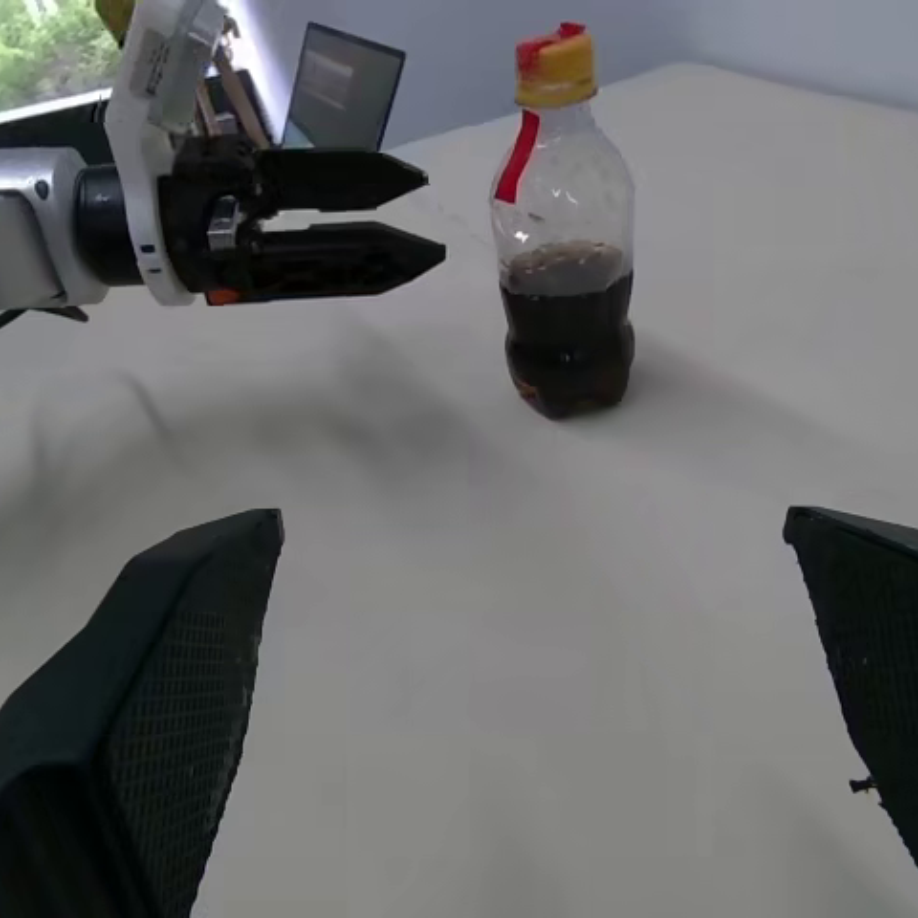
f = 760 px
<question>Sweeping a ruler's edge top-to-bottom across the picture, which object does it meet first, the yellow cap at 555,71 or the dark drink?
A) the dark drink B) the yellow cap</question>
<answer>B</answer>
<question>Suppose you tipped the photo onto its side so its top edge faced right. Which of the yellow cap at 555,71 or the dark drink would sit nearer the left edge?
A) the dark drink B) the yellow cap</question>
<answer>A</answer>
